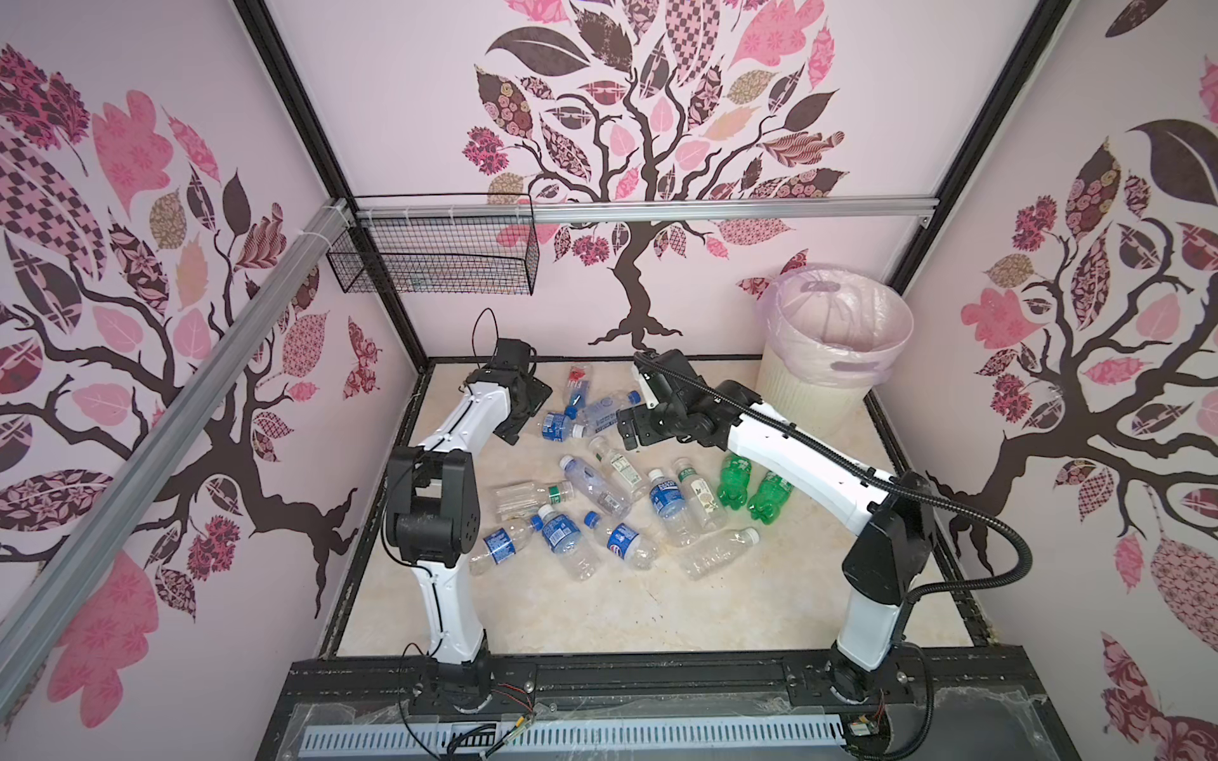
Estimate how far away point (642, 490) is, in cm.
94.7
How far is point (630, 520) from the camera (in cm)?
94.2
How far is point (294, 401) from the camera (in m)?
0.794
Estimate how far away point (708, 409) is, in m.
0.576
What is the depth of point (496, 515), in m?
0.899
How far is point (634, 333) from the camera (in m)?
1.230
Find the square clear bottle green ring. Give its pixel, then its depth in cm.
(517, 500), 95.3 cm
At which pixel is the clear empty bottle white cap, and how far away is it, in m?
(696, 560), 0.881 m
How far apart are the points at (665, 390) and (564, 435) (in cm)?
44.7
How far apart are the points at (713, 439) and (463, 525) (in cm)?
32.5
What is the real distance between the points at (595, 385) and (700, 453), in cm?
32.2
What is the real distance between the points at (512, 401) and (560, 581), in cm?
37.4
